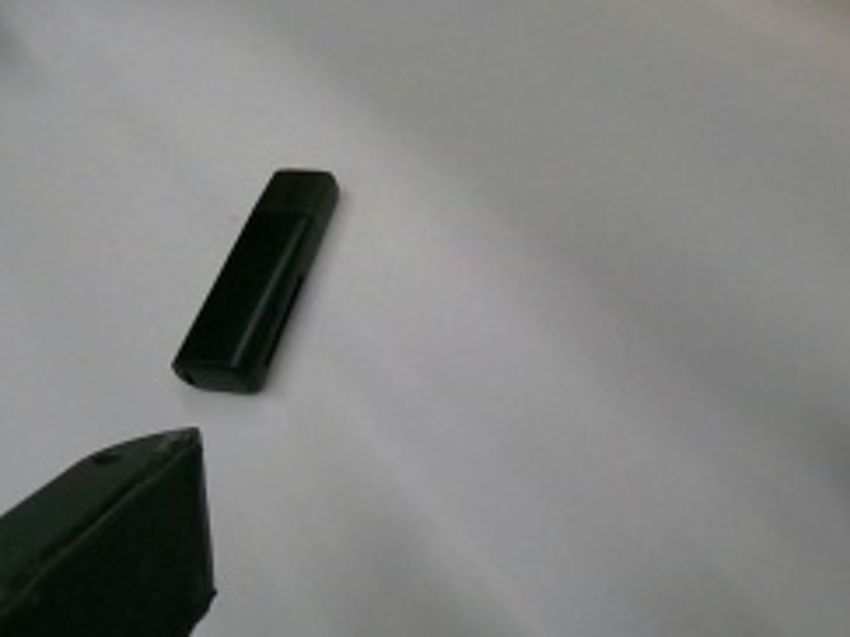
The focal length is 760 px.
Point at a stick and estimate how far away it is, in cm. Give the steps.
Pixel: (253, 281)
Endpoints: (225, 264), (300, 294)
Apparent size = √((300 − 225)² + (294 − 264)²) = 81 px
Actual size ≈ 1.8 cm
Distance = focal length × actual size / apparent size = 760 × 1.8 / 81 = 16.9 cm
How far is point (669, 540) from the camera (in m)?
0.133
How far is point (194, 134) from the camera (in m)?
0.209
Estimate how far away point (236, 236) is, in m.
0.186
